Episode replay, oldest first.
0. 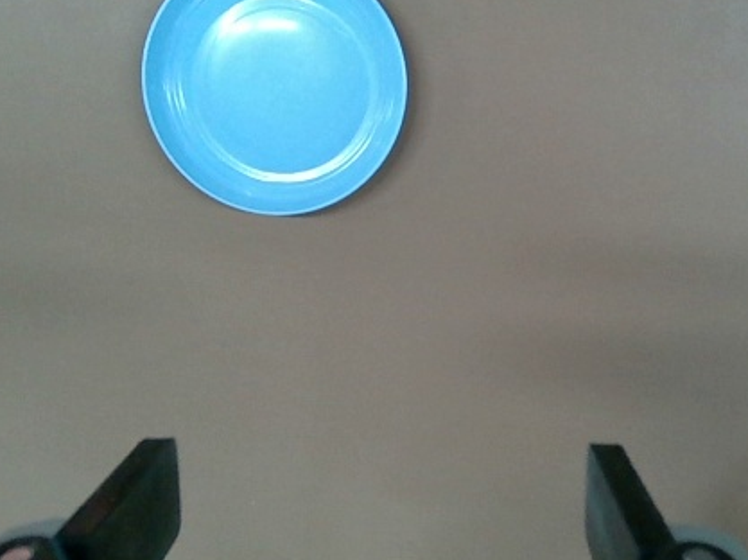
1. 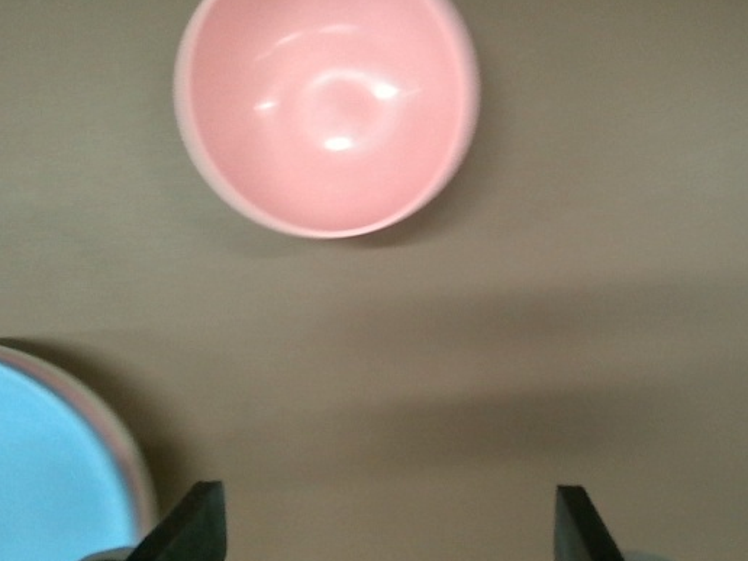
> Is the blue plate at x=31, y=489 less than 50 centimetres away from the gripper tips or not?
Yep
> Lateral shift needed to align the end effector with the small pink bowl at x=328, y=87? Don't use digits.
Left four centimetres
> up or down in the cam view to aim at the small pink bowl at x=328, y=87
Up
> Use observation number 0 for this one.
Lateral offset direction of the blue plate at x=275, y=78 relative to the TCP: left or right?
Left
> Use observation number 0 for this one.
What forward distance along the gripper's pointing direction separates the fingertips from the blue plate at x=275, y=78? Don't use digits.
Thirty-nine centimetres
